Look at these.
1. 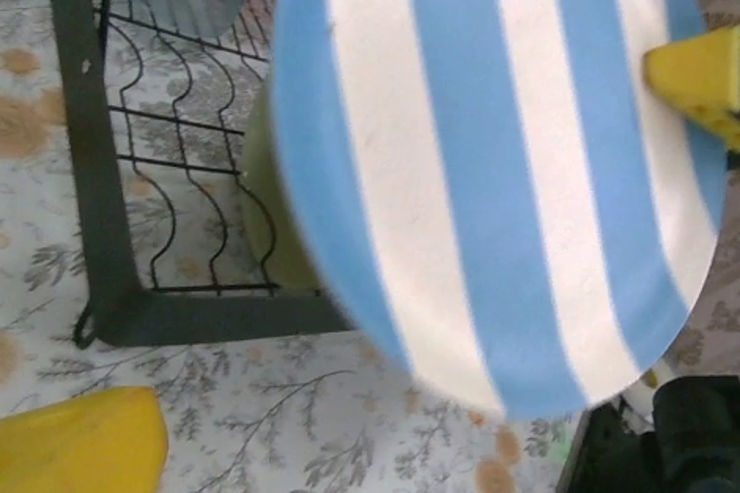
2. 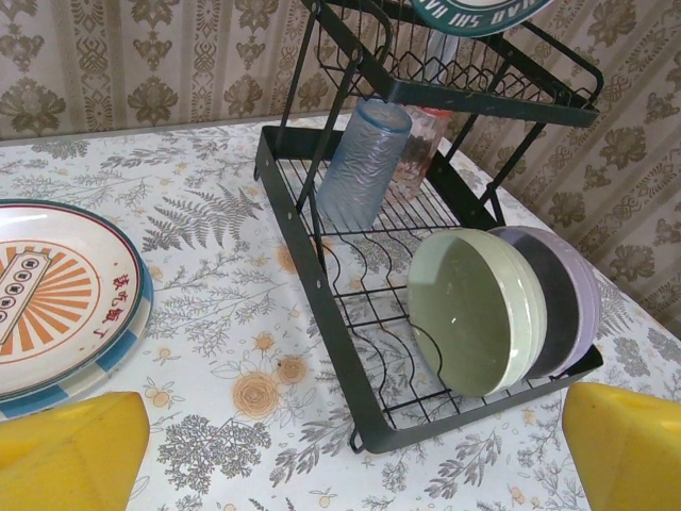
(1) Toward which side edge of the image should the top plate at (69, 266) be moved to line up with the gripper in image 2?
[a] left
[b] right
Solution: [b] right
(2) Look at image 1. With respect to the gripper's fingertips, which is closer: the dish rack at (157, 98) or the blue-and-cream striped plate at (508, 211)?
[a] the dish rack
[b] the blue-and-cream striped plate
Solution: [b] the blue-and-cream striped plate
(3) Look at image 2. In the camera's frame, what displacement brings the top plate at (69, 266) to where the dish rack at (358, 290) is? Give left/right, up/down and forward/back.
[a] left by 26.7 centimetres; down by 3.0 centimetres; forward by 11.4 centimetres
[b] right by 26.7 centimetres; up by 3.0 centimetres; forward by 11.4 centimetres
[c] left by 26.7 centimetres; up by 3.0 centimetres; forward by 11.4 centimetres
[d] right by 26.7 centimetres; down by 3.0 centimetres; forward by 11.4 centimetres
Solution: [d] right by 26.7 centimetres; down by 3.0 centimetres; forward by 11.4 centimetres
